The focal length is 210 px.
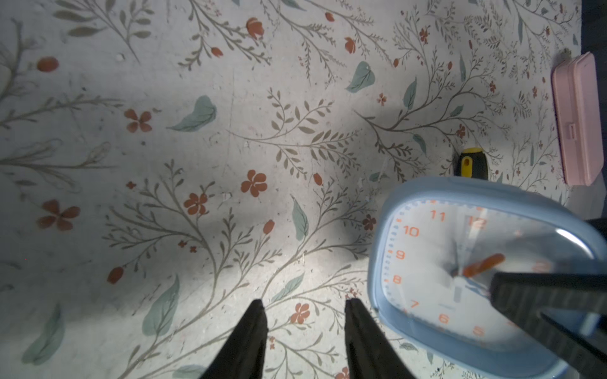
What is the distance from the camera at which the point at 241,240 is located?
0.134m

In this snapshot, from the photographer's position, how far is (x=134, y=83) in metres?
0.109

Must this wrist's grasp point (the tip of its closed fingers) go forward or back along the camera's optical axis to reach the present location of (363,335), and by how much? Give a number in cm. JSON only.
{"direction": "back", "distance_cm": 2.4}

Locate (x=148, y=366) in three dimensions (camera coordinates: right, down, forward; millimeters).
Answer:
(-83, 89, 114)

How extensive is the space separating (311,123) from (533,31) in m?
0.404

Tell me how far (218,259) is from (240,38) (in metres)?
0.127

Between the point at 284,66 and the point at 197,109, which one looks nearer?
the point at 197,109

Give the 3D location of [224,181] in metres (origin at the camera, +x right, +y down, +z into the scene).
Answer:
(-0.047, -0.005, 0.129)

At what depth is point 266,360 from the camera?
14.3 centimetres

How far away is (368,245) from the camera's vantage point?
7.12 inches

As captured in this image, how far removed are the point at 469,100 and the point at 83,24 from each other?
0.326m

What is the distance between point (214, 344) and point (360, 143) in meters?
0.166

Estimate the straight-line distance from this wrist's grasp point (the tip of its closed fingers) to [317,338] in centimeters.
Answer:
8.6

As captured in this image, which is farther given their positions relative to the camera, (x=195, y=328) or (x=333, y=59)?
(x=333, y=59)

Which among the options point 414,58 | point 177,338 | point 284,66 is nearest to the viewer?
point 177,338

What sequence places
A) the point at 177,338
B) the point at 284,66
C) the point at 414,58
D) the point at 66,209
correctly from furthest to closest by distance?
the point at 414,58
the point at 284,66
the point at 177,338
the point at 66,209

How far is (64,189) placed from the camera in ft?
0.322

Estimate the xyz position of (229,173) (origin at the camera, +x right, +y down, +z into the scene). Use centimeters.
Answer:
(-4.5, -0.9, 13.0)

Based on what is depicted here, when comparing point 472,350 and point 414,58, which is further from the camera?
point 414,58

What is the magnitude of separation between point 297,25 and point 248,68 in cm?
4.8

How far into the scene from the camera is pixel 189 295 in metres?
0.122

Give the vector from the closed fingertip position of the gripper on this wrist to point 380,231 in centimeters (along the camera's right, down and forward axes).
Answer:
(4.4, -2.8, 2.6)

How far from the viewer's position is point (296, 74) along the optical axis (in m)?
0.147

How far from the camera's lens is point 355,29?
0.169 metres

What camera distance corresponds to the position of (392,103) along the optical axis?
0.619 feet

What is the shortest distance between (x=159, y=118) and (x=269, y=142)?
6.1cm

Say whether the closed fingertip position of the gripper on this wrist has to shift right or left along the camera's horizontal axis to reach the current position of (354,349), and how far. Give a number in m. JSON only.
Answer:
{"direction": "right", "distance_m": 0.020}
